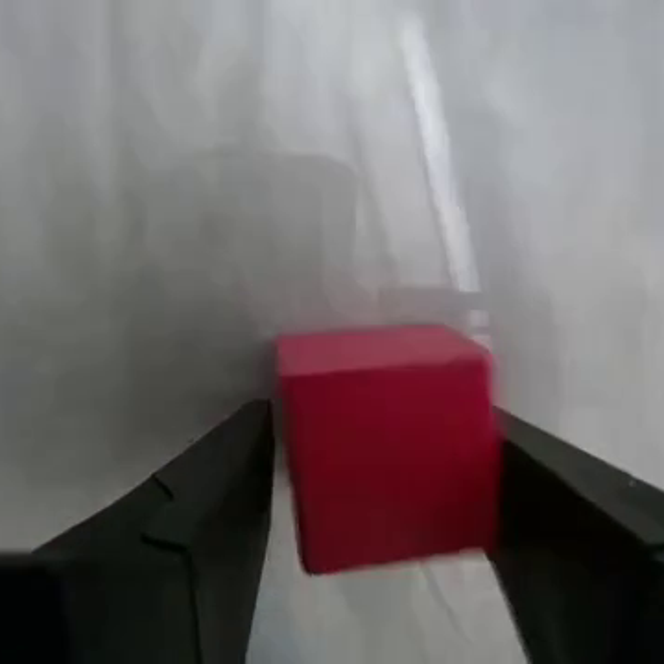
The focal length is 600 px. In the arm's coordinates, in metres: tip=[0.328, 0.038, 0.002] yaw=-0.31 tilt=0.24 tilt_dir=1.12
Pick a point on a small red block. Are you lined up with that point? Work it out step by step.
Small red block: at (380, 443)
Spot straight below the gripper: (369, 433)
Gap right in the picture ≈ -0.002 m
Gap up in the picture ≈ 0.006 m
Picture right, in the arm's axes = (cos(yaw), sin(yaw)) = (cos(-0.31), sin(-0.31)) = (0.952, -0.305)
Picture up, in the arm's axes = (-sin(yaw), cos(yaw)) = (0.305, 0.952)
Move = gap right × picture right + gap up × picture up = -0.002 × (0.952, -0.305) + 0.006 × (0.305, 0.952) = (0.000, 0.006) m
Target = tip + move = (0.328, 0.038) + (0.000, 0.006) = (0.328, 0.044) m
Distance to move = √(0.000² + 0.006²) = 0.006 m
Lined up (within 0.02 m)? 0.006 < 0.02, so yes
